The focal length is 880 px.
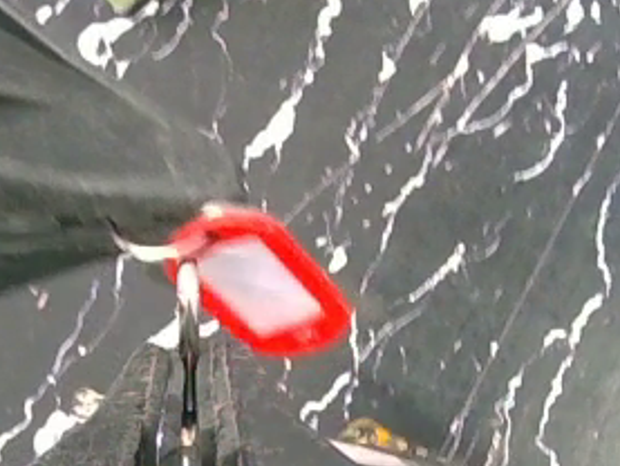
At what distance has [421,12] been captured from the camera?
0.368m

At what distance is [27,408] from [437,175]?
0.204 m

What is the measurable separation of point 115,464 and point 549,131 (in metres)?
0.267

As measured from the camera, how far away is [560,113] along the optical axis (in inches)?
12.91

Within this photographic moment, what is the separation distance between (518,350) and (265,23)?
189mm

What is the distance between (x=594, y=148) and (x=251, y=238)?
0.669 feet

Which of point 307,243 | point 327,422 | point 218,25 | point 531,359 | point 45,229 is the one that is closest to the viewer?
point 45,229

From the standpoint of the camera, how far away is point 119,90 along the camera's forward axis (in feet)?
0.513

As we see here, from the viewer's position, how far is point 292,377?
0.334 m

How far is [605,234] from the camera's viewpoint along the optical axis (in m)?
0.306

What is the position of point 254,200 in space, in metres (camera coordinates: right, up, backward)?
(-0.024, 0.014, -0.370)

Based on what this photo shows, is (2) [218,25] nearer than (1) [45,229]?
No

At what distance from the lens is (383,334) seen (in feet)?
1.067

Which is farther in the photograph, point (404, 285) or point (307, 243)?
point (307, 243)

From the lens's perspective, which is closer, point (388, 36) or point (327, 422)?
point (327, 422)

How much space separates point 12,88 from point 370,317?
20.3 cm

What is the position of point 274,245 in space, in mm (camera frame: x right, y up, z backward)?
(-6, -2, -148)

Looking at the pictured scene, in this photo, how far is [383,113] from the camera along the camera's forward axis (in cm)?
35.8

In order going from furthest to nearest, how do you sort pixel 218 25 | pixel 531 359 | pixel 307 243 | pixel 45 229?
pixel 218 25
pixel 307 243
pixel 531 359
pixel 45 229

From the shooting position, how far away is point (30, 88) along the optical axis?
152 millimetres

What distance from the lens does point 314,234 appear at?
352 millimetres

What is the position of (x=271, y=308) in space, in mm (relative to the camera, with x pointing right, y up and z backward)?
(-7, -13, -157)

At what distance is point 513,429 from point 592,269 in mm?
59
